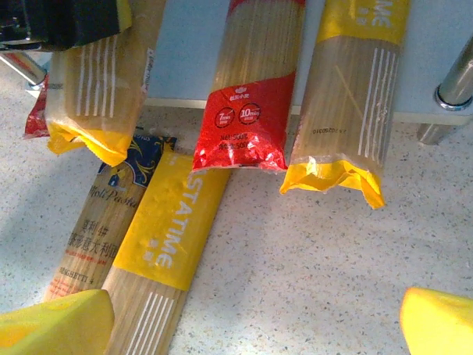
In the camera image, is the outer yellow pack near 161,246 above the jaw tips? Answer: yes
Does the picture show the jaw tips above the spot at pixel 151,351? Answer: yes
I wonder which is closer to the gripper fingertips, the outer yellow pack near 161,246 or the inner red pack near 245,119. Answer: inner red pack
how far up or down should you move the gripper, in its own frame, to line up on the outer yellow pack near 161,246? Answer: down by 0.114 m
